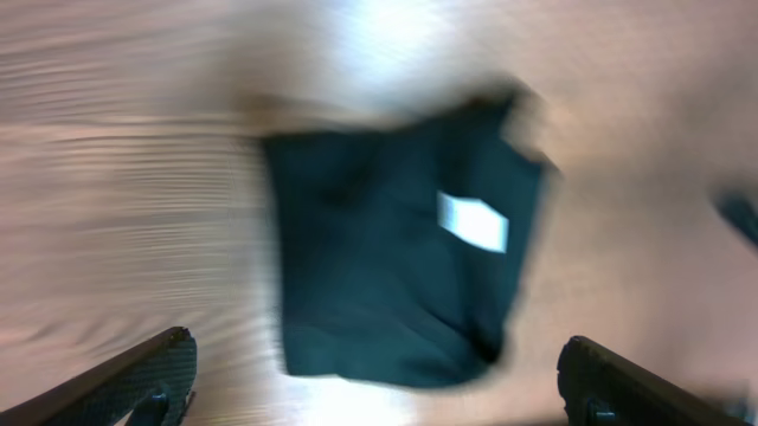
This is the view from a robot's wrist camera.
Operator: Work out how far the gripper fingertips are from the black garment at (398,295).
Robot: 25.2 centimeters
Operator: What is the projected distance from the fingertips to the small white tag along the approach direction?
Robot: 21.4 centimeters
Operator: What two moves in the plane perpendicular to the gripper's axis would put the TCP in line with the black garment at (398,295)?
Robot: Right 1.6 centimeters; down 14.4 centimeters
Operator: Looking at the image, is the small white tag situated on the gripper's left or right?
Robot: Right
